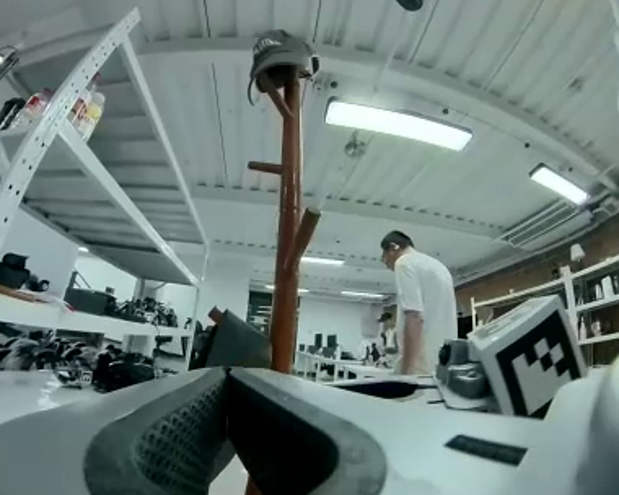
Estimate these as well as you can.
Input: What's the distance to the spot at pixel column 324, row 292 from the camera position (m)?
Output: 5.030 meters
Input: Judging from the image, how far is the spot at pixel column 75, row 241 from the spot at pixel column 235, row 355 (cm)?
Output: 145.2 centimeters
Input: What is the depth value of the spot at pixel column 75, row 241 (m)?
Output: 0.987 meters
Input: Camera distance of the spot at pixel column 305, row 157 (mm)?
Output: 2638 millimeters
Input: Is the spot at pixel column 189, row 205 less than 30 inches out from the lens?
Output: No
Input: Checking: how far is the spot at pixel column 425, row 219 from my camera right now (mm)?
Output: 3771 millimeters
